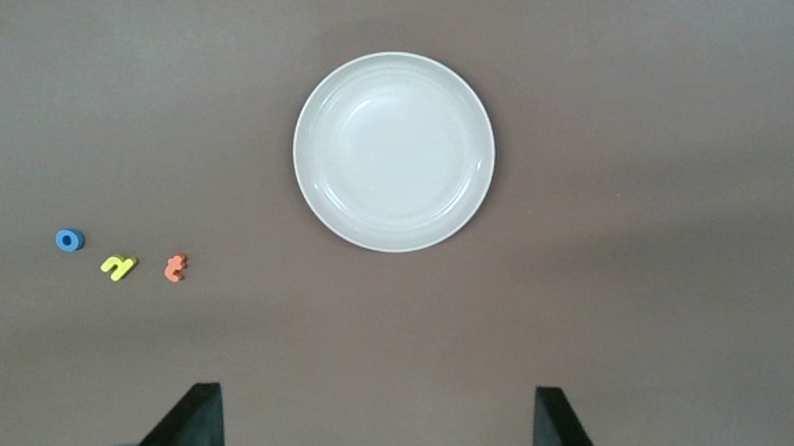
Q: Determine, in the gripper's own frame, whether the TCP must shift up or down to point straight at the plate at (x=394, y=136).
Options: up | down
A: up
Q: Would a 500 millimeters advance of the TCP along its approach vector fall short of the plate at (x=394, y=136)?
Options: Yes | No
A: No
